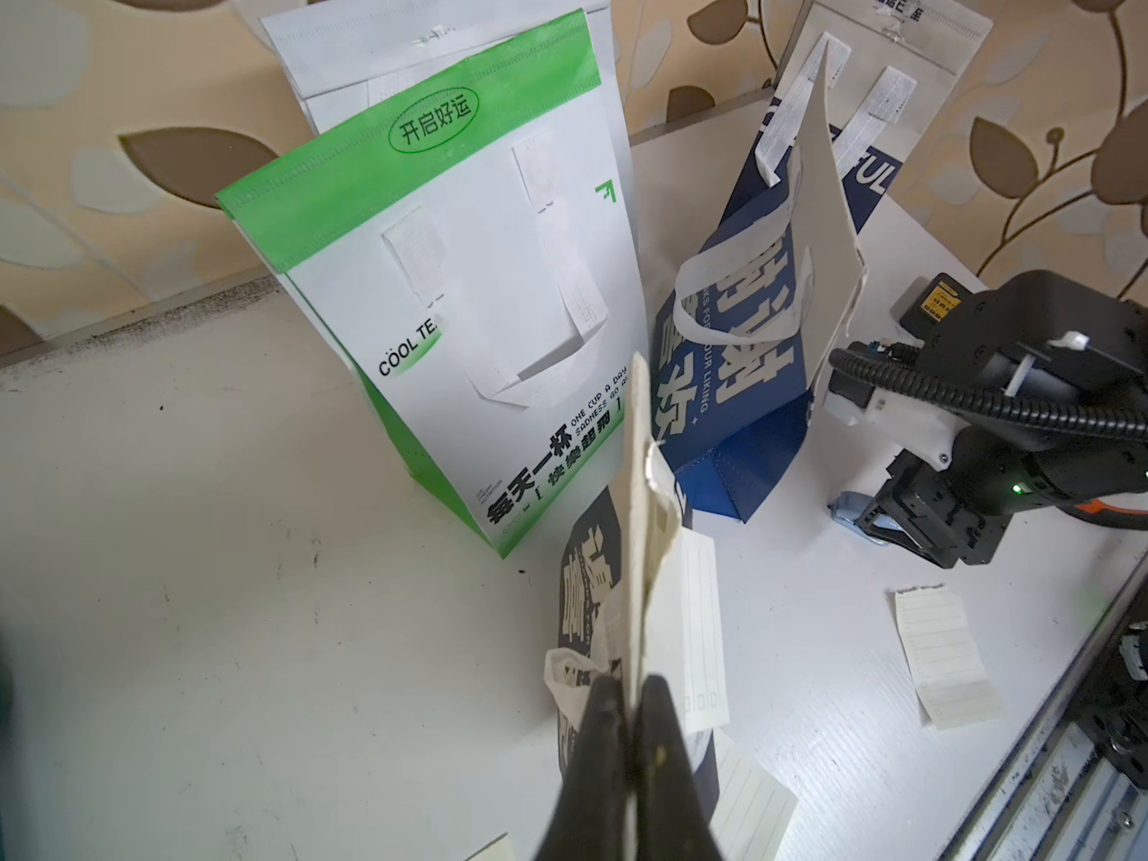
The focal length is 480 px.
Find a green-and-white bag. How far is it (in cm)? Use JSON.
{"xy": [443, 231], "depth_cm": 24.1}
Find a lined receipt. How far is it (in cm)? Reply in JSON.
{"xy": [959, 697], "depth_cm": 39.4}
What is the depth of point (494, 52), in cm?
23.5
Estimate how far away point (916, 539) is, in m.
0.35
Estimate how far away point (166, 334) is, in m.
0.43
